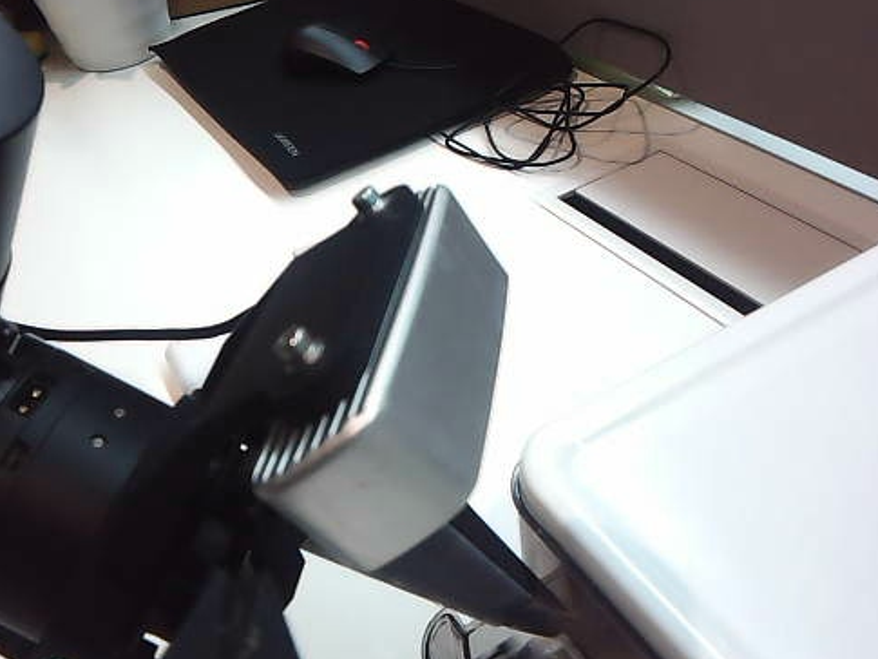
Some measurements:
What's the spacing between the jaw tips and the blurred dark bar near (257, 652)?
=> around 1.3 centimetres
